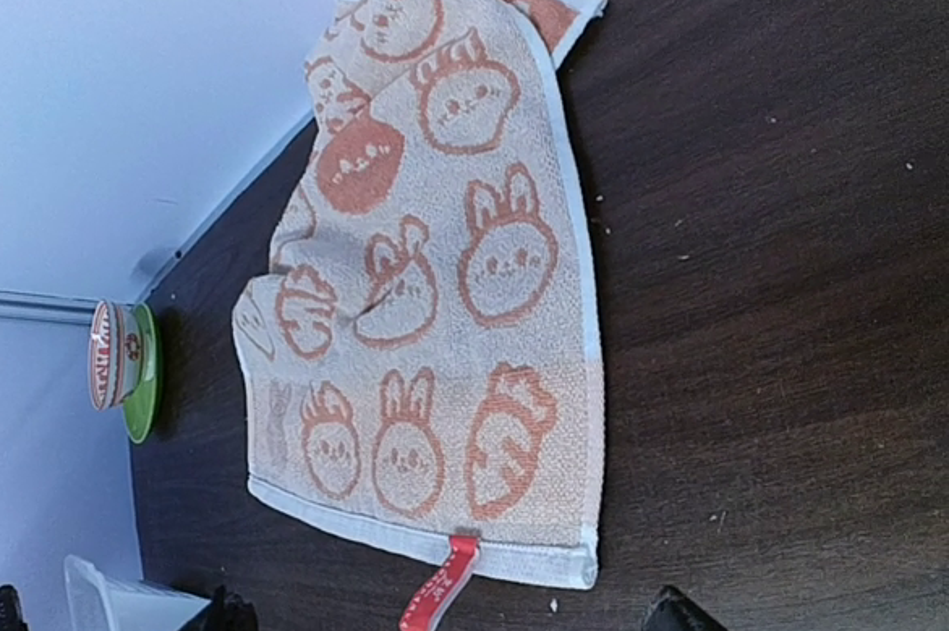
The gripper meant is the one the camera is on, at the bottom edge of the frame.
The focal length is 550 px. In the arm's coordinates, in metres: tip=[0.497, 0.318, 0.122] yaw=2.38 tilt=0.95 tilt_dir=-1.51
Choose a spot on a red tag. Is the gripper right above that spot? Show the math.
Red tag: at (439, 584)
Going straight down, the gripper lands at: (669, 530)
Error right in the image ≈ -0.088 m
Error up in the image ≈ -0.027 m
Image right, in the arm's axes = (cos(yaw), sin(yaw)) = (cos(2.38), sin(2.38)) = (-0.724, 0.690)
Image up, in the arm's axes = (-sin(yaw), cos(yaw)) = (-0.690, -0.724)
Move = error right × image right + error up × image up = -0.088 × (-0.724, 0.690) + (-0.027) × (-0.690, -0.724) = (0.082, -0.041) m
Target = tip + move = (0.497, 0.318) + (0.082, -0.041) = (0.579, 0.277) m
Distance to move = √(0.082² + (-0.041)²) = 0.092 m
Lined up (within 0.02 m)? 0.092 ≥ 0.02, so no
